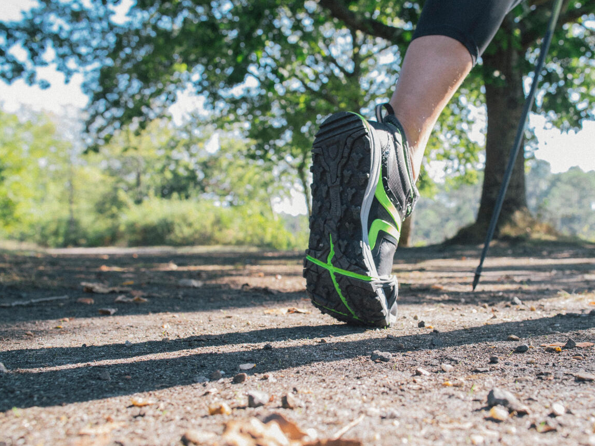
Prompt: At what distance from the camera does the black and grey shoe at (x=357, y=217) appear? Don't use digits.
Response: seventy centimetres

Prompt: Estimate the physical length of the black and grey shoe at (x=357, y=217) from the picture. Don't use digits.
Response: twenty-six centimetres

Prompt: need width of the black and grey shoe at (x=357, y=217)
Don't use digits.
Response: eleven centimetres

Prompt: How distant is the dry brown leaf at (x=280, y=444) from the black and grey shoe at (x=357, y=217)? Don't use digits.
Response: thirty-four centimetres

